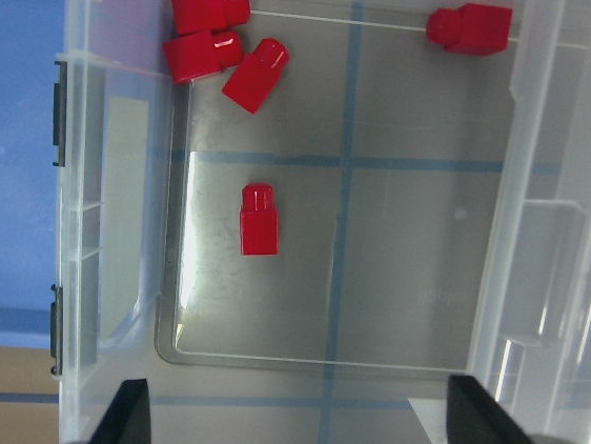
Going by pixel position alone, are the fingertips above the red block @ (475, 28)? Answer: No.
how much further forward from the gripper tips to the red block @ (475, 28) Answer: Moving straight along its axis, the tool tip reaches the level of the red block @ (475, 28) after 238 mm.
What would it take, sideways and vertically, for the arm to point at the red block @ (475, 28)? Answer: Centering the claw on the red block @ (475, 28) means moving it 154 mm to the right and 173 mm up.
